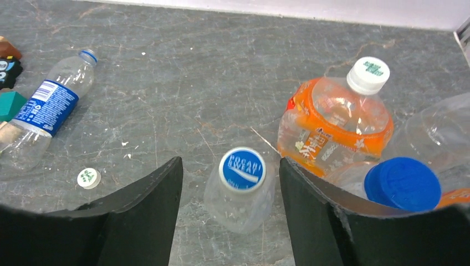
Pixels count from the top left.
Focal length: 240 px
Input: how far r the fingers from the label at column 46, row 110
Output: 36.1 centimetres
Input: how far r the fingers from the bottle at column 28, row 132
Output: 39.1 centimetres
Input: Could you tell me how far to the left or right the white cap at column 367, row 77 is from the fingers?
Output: 11.4 centimetres to the right
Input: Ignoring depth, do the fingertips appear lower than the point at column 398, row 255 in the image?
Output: no
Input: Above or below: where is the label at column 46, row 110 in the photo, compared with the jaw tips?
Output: above
